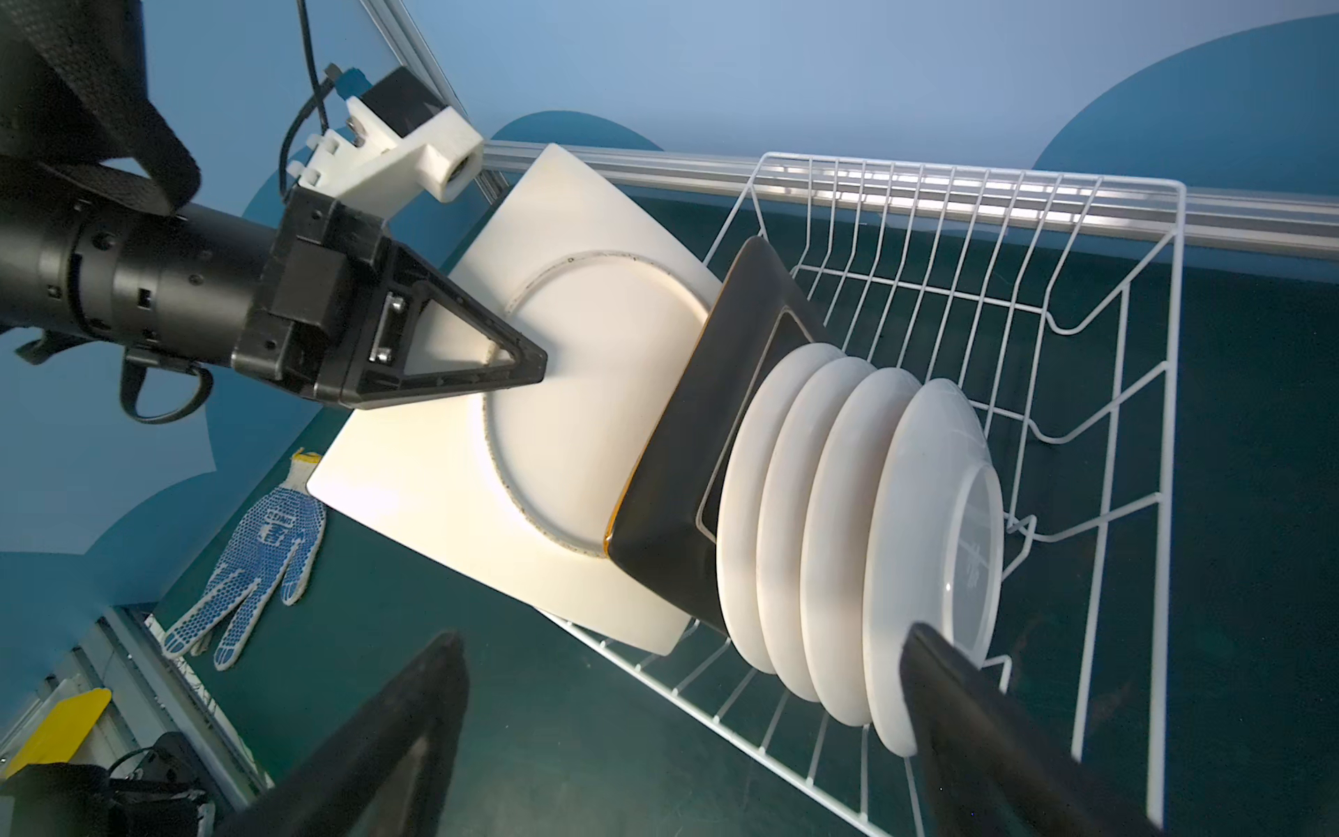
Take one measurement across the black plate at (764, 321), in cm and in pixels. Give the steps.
True size ≈ 19.5 cm
Edges: (660, 595), (781, 262)
Size in pixels = √((781 − 660)² + (595 − 262)²) = 354 px
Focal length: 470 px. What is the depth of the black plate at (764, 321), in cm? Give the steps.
Depth = focal length × true size ÷ size in pixels = 470 × 19.5 ÷ 354 = 25.9 cm
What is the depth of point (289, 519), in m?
0.544
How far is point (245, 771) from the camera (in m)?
0.418
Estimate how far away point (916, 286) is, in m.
0.473
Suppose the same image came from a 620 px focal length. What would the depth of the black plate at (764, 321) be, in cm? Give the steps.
Depth = focal length × true size ÷ size in pixels = 620 × 19.5 ÷ 354 = 34.2 cm
